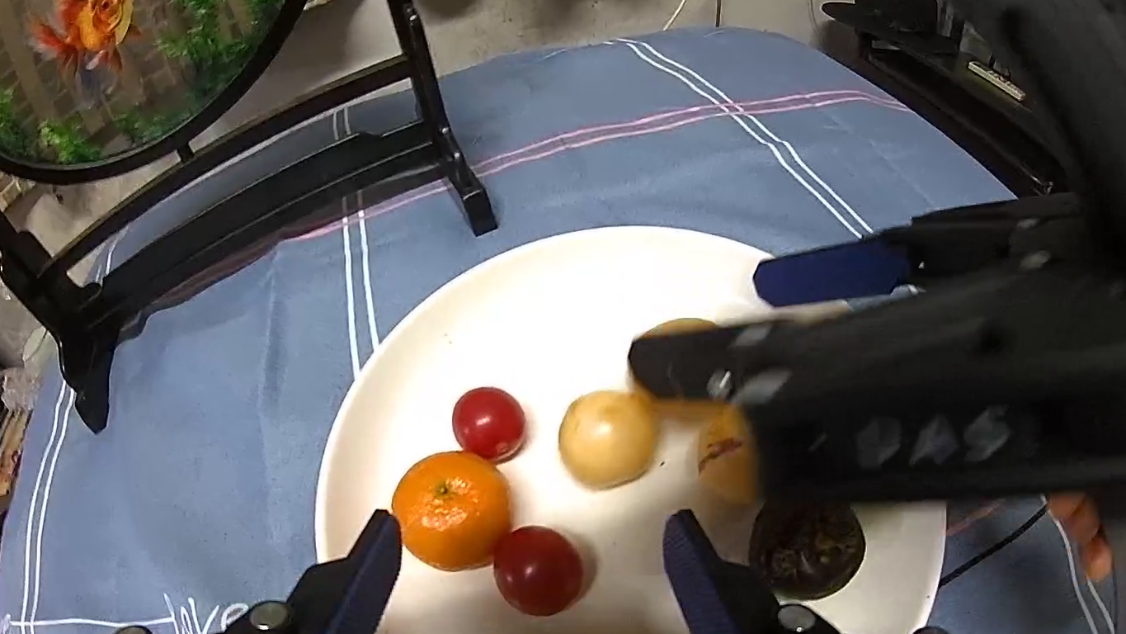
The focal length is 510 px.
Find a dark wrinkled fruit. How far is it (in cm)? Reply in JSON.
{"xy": [807, 552], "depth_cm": 15.1}
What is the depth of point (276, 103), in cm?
78.3
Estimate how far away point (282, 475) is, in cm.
23.4
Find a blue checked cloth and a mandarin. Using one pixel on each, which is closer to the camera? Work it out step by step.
Blue checked cloth: pixel (218, 399), depth ≈ 26.9 cm
Mandarin: pixel (449, 511), depth ≈ 17.0 cm
Compare the depths: 17.0 < 26.9
Closer to the camera: mandarin
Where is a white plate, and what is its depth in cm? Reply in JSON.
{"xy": [572, 309], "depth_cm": 24.9}
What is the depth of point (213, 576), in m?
0.203
